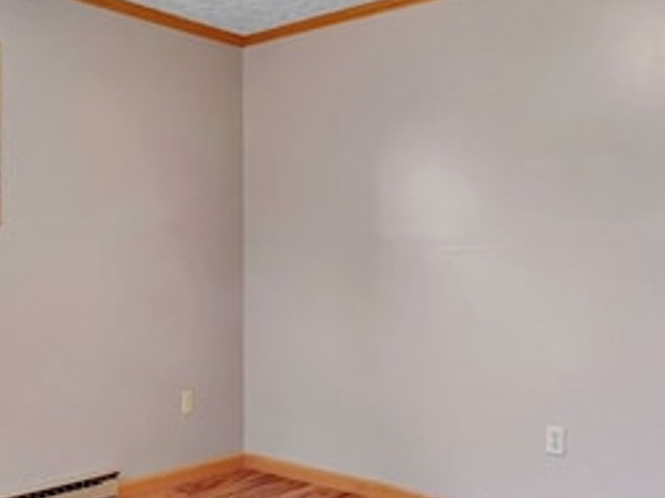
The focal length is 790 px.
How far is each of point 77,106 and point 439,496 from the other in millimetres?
2496

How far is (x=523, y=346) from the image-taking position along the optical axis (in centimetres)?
373

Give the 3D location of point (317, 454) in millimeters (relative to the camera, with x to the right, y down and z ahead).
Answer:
(-100, 1089, 4264)

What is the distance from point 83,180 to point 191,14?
3.58 ft

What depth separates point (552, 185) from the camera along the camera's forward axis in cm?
368

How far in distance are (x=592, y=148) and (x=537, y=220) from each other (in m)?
0.36

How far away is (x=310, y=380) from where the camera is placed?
14.1ft

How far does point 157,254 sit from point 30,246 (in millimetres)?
801

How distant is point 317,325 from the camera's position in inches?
169

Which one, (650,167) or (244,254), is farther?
(244,254)

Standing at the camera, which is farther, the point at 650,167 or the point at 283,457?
the point at 283,457

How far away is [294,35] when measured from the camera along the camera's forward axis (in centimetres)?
435

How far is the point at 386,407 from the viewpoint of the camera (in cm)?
407

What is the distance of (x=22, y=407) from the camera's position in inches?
128

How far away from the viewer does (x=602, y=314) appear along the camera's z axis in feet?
11.7

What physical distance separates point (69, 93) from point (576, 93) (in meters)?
2.19

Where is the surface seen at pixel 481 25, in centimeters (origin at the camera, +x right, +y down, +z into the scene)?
(63, -101, 381)

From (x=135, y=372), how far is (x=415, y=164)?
1.71 m

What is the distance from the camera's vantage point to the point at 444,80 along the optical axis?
3.92 metres

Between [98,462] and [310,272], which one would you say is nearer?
[98,462]

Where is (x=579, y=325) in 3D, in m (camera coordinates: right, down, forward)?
(0.98, 0.32, 3.61)
